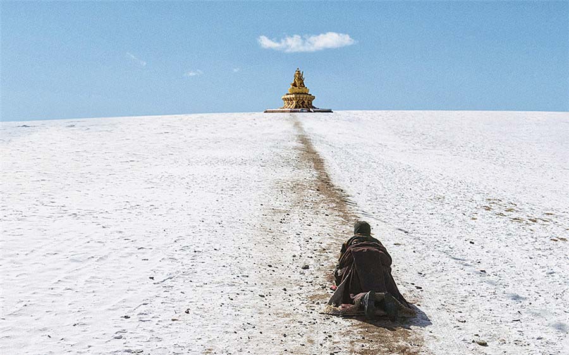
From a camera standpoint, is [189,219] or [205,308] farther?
[189,219]

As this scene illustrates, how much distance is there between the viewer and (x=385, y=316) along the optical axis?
281 inches

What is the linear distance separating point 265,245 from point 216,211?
2601 millimetres

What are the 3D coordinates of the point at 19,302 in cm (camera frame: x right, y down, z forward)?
(-390, 184, 712)

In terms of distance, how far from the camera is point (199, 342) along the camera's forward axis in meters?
6.36

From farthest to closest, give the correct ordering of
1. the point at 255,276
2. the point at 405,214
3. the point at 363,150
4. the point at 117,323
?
the point at 363,150 → the point at 405,214 → the point at 255,276 → the point at 117,323

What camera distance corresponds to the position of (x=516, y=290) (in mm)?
8609

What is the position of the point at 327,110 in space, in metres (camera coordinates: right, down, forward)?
(4.52, -7.10, 51.09)

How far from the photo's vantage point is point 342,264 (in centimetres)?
784

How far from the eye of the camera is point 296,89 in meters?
53.1

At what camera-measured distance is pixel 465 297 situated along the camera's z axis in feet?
26.9

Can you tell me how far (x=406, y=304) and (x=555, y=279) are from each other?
390 centimetres

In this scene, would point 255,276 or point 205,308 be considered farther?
point 255,276

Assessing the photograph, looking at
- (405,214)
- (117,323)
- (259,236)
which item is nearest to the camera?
(117,323)

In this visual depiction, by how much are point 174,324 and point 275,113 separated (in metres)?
39.4

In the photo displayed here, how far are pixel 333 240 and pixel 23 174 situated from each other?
10.9m

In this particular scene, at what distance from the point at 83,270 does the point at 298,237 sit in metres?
4.46

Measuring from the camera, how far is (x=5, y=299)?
23.4ft

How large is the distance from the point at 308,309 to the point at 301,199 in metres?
6.62

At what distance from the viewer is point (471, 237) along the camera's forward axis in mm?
11703

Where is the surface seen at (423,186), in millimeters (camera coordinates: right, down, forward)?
(4969, 340, 17281)

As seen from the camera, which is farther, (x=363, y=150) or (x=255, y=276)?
(x=363, y=150)

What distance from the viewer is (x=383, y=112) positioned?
46500mm
